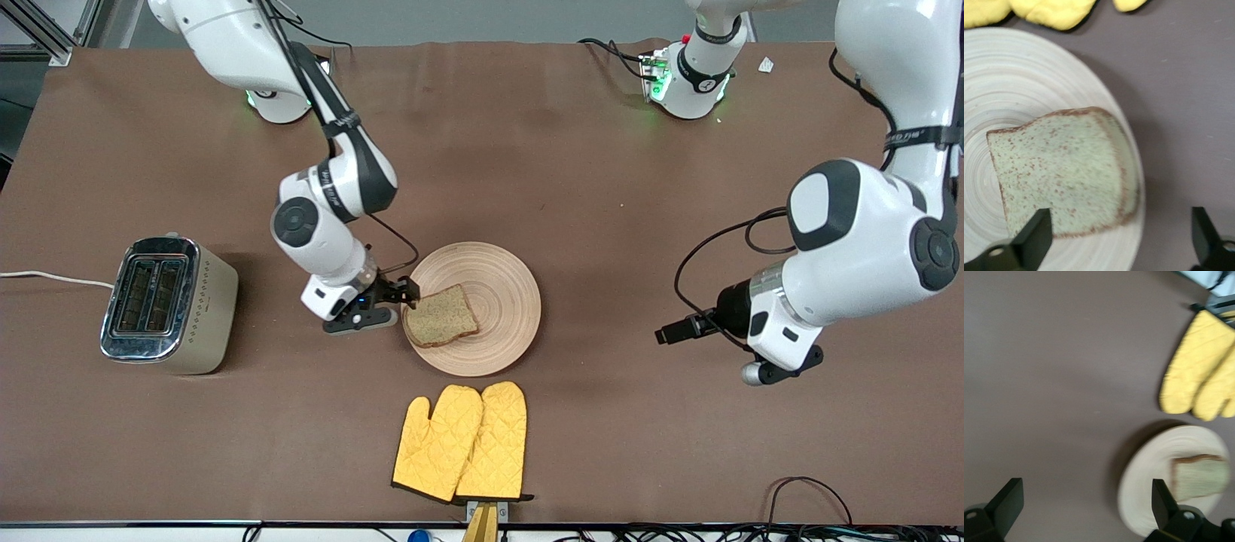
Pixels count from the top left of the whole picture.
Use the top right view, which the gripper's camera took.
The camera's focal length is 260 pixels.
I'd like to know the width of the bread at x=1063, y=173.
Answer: roughly 11.8 centimetres
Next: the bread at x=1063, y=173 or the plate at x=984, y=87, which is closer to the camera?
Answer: the bread
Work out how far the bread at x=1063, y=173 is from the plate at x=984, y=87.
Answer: roughly 12.2 centimetres
